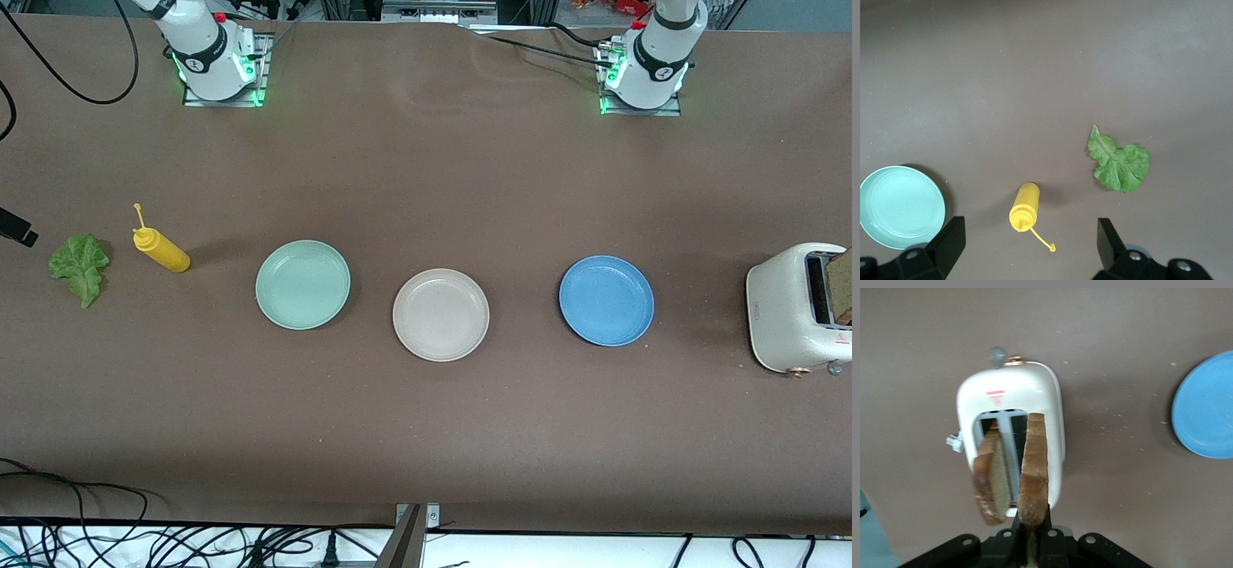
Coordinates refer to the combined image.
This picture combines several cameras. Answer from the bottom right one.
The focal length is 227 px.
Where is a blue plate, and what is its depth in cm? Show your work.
Location: (1207, 411)
Edge pixels: (1201, 363), (1201, 455)
Size in pixels = 455 − 363 = 92 px
Real size ≈ 17.6 cm
Distance = focal length × real size / size in pixels = 227 × 17.6 / 92 = 43.4 cm
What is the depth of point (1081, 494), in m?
0.505
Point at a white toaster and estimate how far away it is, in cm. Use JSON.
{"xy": [1050, 398], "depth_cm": 29.5}
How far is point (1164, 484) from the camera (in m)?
0.481
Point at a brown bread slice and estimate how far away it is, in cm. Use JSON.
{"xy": [1033, 463], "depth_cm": 15.1}
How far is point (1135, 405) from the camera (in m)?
0.434
